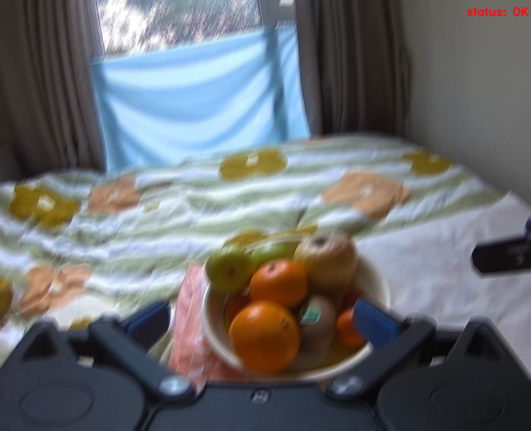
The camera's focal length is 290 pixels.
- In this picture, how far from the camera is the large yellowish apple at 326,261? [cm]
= 28.8
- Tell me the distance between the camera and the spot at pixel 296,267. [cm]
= 28.4
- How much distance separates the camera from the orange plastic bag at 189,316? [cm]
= 30.6
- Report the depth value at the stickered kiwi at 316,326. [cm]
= 24.4
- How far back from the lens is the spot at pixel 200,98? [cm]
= 141.8
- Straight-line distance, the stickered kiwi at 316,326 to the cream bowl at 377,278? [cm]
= 9.6
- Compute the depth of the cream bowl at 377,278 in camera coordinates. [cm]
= 29.4
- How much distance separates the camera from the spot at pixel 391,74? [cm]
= 132.2
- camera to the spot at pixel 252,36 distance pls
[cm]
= 131.3
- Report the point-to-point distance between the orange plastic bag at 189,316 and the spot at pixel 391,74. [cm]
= 153.4
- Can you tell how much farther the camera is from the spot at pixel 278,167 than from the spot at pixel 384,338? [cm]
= 96.7
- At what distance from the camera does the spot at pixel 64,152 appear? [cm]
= 120.5
